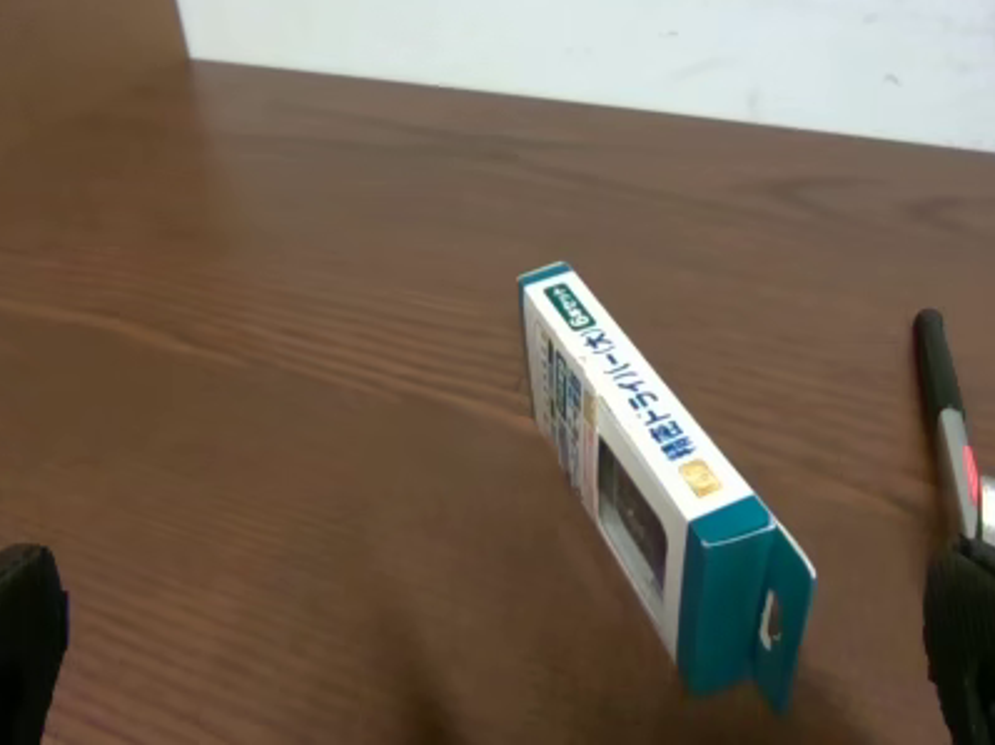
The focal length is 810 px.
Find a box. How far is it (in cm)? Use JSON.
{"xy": [714, 561], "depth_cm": 20.7}
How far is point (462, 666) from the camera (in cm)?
25.8
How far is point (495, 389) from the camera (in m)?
0.366
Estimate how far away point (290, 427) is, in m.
0.347
